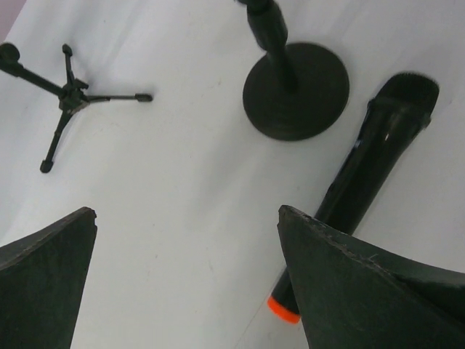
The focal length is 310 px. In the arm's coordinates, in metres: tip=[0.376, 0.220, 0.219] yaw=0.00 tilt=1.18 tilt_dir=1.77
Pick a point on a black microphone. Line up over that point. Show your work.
Black microphone: at (399, 109)
Where the gripper would land: (273, 235)
Error right in the picture ≈ 0.120 m
Error up in the picture ≈ 0.096 m
Picture right, in the arm's axes = (cos(yaw), sin(yaw)) = (cos(0.00), sin(0.00)) = (1.000, 0.000)
Picture up, in the arm's axes = (-sin(yaw), cos(yaw)) = (0.000, 1.000)
Move = error right * picture right + error up * picture up = 0.120 * (1.000, 0.000) + 0.096 * (0.000, 1.000) = (0.120, 0.096) m
Goal = tip + move = (0.376, 0.220) + (0.120, 0.096) = (0.496, 0.316) m
Length of the move = sqrt(0.120^2 + 0.096^2) = 0.154 m
Lined up to begin with (within 0.02 m)? 0.154 >= 0.02, so no
